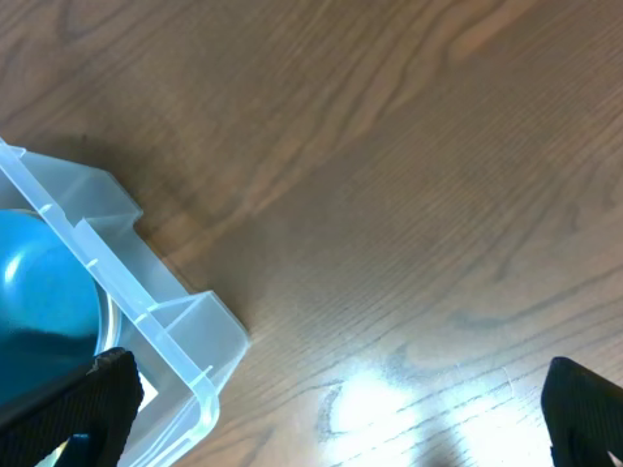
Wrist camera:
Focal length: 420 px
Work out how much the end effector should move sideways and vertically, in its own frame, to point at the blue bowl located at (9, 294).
left by 31.7 centimeters; down by 15.1 centimeters

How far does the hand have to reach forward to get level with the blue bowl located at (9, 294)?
around 27.0 centimeters

